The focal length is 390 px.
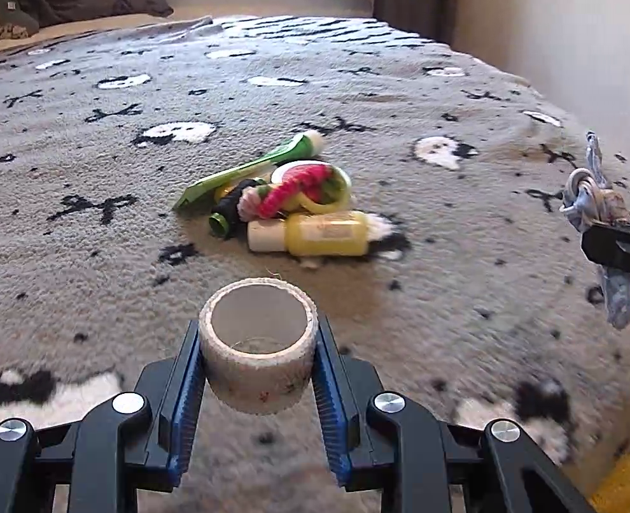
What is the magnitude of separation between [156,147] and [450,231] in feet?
1.005

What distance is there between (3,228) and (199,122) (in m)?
0.258

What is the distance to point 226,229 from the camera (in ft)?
0.923

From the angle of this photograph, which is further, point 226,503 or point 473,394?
point 473,394

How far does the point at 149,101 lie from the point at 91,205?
25.0 centimetres

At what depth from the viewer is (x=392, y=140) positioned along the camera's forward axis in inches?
17.33

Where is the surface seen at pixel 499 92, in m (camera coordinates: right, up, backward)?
(0.376, 0.313, -0.668)

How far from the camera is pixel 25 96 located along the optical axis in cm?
48.8

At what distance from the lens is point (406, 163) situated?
399 millimetres

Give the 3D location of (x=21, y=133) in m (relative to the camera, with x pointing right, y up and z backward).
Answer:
(-0.388, 0.162, -0.397)

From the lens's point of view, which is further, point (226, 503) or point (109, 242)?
point (109, 242)

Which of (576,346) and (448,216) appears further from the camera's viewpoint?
(448,216)

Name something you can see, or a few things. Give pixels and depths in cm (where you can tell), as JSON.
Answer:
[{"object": "grey patterned bedspread", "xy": [6, 177], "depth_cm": 32.0}, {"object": "yellow bottle", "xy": [317, 233], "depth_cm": 26.2}, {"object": "white tape roll", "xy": [258, 353]}, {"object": "green tube", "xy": [254, 167], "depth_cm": 32.0}]

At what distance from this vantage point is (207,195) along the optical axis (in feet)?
1.050

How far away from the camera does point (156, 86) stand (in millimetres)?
525

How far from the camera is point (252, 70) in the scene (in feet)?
1.983

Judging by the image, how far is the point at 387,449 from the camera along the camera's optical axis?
73 millimetres

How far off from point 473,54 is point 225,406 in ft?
6.620
